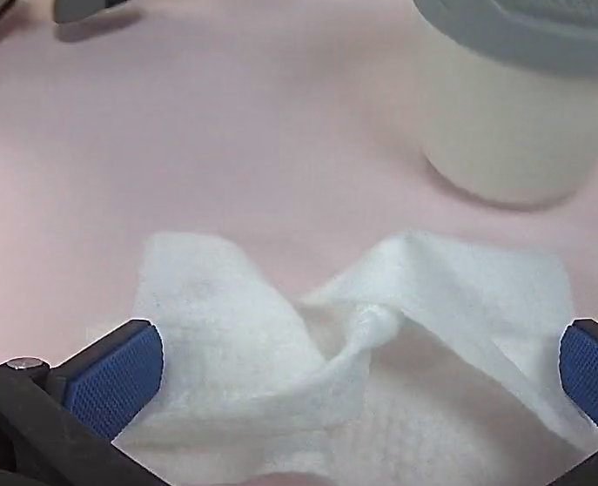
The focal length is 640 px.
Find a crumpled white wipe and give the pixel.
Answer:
[351,356]

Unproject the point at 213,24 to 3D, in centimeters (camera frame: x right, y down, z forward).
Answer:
(-4.0, -9.9, 28.4)

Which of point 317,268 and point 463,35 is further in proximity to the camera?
point 317,268

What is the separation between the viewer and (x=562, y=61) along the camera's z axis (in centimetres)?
15.3

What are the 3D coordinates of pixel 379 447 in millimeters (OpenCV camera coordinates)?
(19, 50, 152)

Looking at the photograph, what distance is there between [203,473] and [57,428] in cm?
6.8

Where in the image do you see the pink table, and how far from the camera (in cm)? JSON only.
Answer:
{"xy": [238, 112], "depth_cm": 24.3}

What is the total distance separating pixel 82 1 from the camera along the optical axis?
25.3 centimetres

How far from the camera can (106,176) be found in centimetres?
22.2

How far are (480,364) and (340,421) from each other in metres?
0.038

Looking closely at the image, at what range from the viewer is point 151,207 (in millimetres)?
211

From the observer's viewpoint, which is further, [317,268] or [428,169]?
[428,169]

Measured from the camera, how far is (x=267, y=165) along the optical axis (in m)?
0.224

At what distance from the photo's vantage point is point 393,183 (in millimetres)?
216

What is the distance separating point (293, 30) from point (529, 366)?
0.617ft

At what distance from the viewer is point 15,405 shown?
81 mm

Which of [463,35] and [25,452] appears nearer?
[25,452]

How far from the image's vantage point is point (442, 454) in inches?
5.88

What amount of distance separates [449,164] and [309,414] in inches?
3.73
